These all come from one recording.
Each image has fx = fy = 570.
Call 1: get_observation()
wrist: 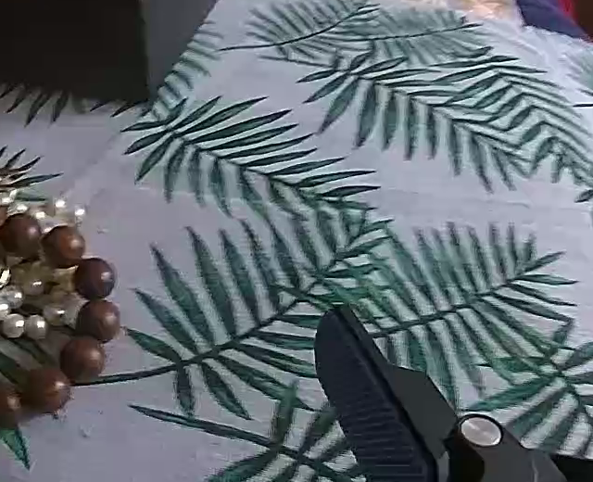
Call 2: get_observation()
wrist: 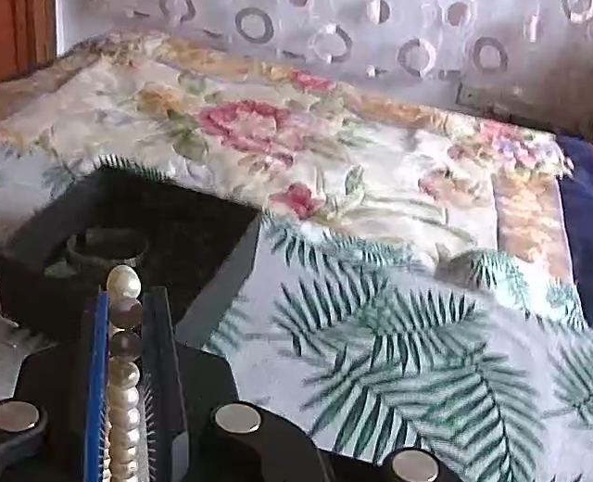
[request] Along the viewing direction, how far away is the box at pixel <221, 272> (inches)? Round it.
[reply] 13 inches.
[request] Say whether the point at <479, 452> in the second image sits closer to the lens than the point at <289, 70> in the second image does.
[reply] Yes.
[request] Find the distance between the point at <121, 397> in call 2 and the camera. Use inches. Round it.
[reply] 5 inches.
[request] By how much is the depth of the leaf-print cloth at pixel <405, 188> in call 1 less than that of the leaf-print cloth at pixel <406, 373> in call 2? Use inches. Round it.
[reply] 5 inches.
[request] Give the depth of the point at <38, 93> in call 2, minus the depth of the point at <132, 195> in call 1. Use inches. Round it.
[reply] 36 inches.
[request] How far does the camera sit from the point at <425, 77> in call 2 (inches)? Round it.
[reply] 83 inches.
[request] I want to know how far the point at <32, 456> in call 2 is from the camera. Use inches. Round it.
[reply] 3 inches.
